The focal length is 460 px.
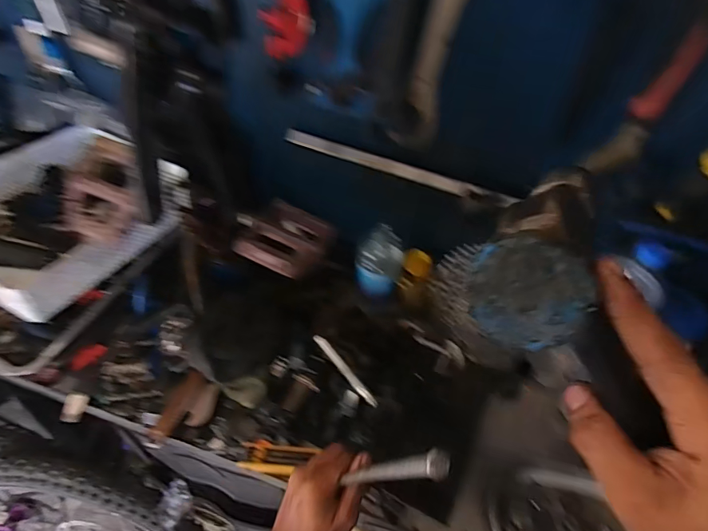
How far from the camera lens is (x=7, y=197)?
770 millimetres

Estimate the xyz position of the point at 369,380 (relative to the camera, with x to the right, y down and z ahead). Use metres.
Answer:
(0.025, 0.176, 0.673)

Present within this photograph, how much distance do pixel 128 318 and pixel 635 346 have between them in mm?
758

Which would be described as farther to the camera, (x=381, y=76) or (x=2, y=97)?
(x=2, y=97)

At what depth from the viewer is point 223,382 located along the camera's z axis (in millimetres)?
630

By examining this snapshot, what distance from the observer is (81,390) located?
0.73 meters

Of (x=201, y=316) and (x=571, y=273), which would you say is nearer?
(x=571, y=273)

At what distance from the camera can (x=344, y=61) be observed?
23.96 inches

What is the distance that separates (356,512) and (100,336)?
1.759ft

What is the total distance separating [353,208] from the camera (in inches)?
30.06

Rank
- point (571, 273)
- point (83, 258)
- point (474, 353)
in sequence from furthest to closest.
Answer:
point (474, 353) → point (83, 258) → point (571, 273)

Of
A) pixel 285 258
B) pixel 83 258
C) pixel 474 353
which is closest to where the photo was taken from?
pixel 285 258

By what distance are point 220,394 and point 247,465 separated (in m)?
0.12

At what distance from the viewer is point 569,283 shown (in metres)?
0.17

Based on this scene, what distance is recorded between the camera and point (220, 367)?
619 mm

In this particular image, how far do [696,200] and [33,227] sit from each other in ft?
3.10

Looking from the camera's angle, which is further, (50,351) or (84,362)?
(84,362)

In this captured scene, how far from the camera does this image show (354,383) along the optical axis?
0.67 meters

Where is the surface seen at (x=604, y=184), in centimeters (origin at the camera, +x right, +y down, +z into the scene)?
(31.5, -9.8, 58.2)

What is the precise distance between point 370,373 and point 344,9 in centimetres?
47.5

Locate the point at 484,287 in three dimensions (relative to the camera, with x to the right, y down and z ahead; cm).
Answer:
(5.2, 0.9, 18.2)

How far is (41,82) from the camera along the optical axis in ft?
2.62

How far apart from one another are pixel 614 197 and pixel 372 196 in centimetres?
34.6
